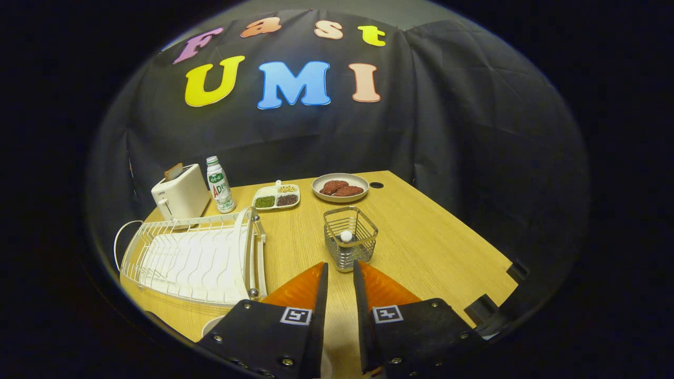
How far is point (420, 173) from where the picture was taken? approx. 934 millimeters
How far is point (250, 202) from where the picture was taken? approx. 514 millimeters
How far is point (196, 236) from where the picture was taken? approx. 325 millimeters
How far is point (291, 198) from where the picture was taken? approx. 526 millimeters
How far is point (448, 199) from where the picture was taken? approx. 808 millimeters
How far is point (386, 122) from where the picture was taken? approx. 830 millimeters
